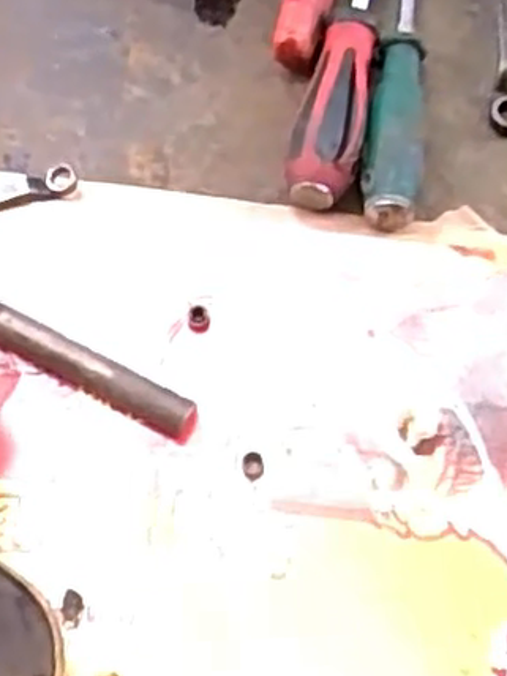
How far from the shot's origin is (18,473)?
48.3 centimetres

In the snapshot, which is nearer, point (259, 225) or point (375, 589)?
point (375, 589)

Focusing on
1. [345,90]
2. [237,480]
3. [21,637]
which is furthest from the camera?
[345,90]

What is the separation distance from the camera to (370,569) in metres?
0.473

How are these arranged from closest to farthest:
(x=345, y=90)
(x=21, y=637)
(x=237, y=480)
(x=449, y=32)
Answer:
(x=21, y=637) → (x=237, y=480) → (x=345, y=90) → (x=449, y=32)

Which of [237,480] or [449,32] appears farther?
[449,32]

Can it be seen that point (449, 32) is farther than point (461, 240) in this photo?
Yes

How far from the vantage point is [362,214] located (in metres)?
0.528

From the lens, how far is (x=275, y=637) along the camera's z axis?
0.465m

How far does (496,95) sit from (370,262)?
0.434 feet

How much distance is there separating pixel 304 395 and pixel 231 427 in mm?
38

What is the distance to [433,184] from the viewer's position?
0.542 meters

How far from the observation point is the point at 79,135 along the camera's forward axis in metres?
0.541

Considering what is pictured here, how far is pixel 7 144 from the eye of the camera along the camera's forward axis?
1.773ft

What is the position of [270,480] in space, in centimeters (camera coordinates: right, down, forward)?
(0.8, 6.5, 48.2)

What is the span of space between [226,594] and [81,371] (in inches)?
4.70

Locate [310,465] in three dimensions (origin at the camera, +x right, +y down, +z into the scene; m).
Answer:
(0.026, 0.058, 0.483)

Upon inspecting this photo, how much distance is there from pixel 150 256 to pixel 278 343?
77mm

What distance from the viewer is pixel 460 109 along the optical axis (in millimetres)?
569

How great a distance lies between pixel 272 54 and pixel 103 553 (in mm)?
284

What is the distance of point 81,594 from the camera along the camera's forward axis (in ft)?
1.534

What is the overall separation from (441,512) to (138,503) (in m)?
0.137

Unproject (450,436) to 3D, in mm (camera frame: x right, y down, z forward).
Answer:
(91, 45, 488)
